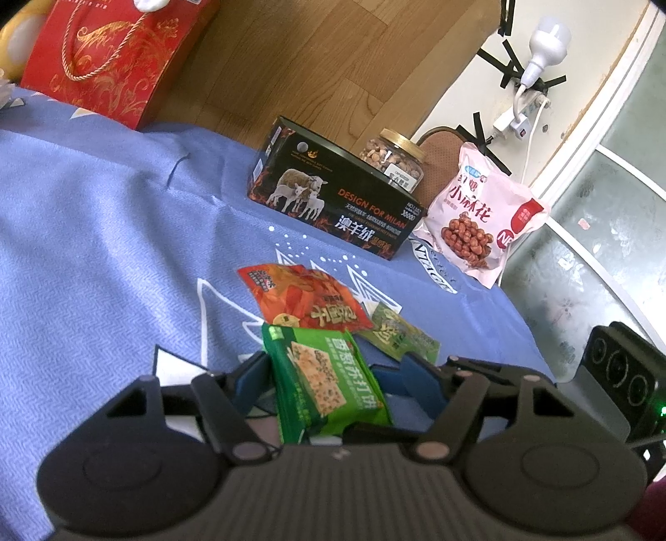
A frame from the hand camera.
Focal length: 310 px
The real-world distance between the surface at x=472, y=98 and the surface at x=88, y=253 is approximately 65 cm.
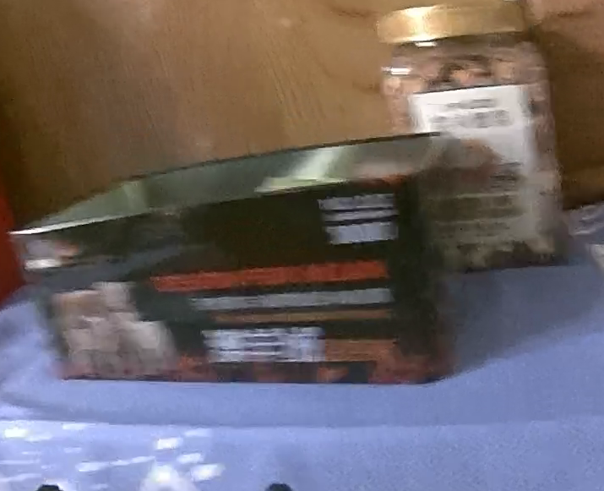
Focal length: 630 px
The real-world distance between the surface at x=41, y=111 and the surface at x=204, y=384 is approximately 33 cm.
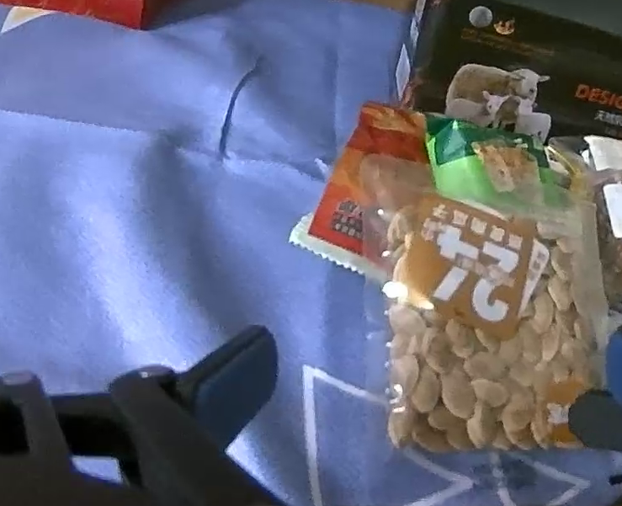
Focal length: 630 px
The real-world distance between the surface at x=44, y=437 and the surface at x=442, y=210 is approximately 15 cm.
